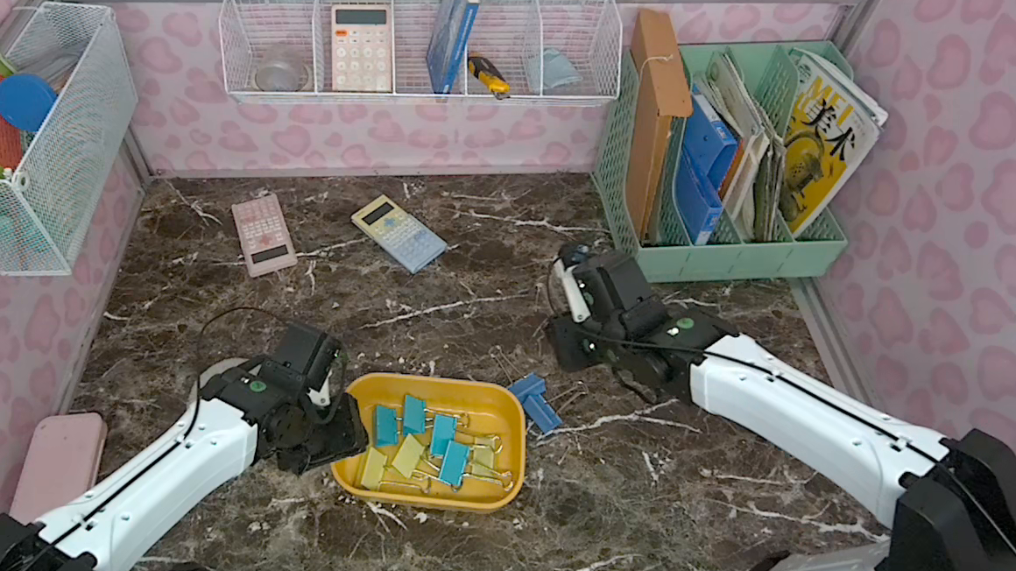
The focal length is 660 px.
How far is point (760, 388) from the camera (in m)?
0.535
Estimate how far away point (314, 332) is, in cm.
68.5
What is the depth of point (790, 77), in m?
1.007
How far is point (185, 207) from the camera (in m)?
1.188
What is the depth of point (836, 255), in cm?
103.7
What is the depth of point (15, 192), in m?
0.705
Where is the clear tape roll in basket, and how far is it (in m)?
(272, 75), 0.978 m
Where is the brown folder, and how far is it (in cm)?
(661, 93), 85.2 cm
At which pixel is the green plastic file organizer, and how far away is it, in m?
(718, 161), 0.975 m
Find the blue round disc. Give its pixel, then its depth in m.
(24, 102), 0.771 m
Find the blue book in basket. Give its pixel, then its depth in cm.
(455, 16), 87.5 cm
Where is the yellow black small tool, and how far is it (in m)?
(496, 81), 0.943 m
